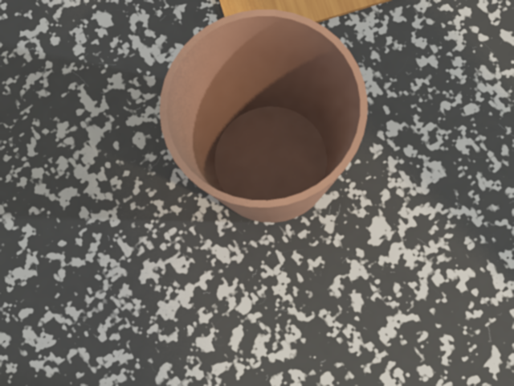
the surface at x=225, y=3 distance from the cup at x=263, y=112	6.3 centimeters
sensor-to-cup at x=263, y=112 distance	56.0 centimeters
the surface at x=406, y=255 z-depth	54.3 centimeters
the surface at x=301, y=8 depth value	57.4 centimeters
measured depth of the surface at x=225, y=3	57.7 centimeters
